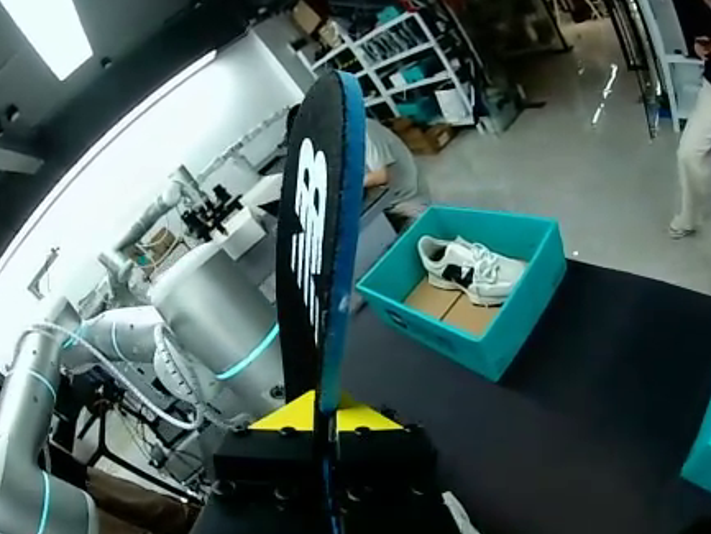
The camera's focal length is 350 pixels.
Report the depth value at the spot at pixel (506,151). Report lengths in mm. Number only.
2703
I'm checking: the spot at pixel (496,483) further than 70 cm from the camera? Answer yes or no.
no
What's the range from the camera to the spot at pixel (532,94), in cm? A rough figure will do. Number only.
322
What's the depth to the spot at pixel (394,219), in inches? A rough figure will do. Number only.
70
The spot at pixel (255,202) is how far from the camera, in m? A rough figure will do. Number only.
2.32
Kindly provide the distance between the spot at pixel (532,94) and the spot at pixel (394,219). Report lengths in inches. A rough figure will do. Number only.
114
